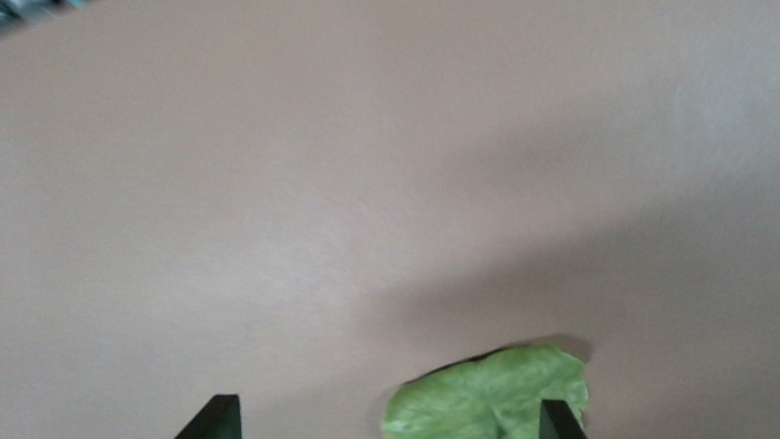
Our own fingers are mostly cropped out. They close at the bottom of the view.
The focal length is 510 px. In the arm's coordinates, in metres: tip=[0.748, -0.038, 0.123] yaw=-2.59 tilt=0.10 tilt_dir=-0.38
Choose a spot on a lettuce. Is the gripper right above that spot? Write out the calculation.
Lettuce: pixel (492, 430)
Going straight down, the gripper lands at: (419, 341)
Error right in the image ~ 0.039 m
Error up in the image ~ -0.047 m
Image right, in the arm's axes = (cos(yaw), sin(yaw)) = (cos(-2.59), sin(-2.59)) = (-0.852, -0.524)
Image up, in the arm's axes = (-sin(yaw), cos(yaw)) = (0.524, -0.852)
Move = error right * image right + error up * image up = 0.039 * (-0.852, -0.524) + (-0.047) * (0.524, -0.852) = (-0.058, 0.020) m
Goal = tip + move = (0.748, -0.038) + (-0.058, 0.020) = (0.690, -0.018) m
Distance to move = sqrt((-0.058)**2 + 0.020**2) = 0.061 m
Lined up (within 0.02 m)? 0.061 >= 0.02, so no
